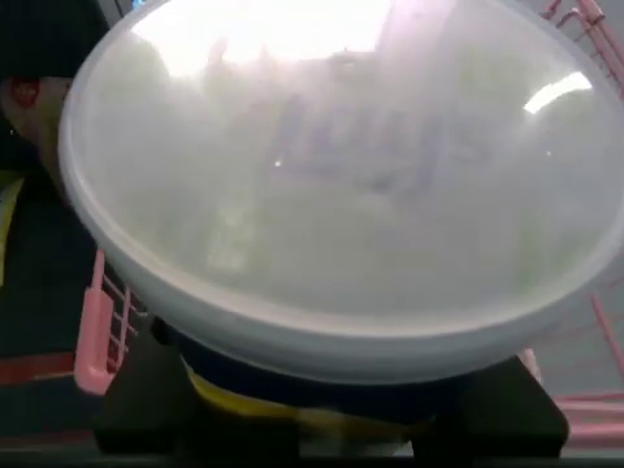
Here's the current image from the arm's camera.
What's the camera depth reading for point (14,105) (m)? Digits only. 0.46
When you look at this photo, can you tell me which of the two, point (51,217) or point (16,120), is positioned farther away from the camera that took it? point (51,217)
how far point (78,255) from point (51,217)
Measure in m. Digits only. 0.08
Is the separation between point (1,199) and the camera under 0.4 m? nope
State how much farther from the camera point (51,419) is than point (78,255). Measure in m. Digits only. 0.26
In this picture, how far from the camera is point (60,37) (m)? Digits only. 0.44
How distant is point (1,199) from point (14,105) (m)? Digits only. 0.18
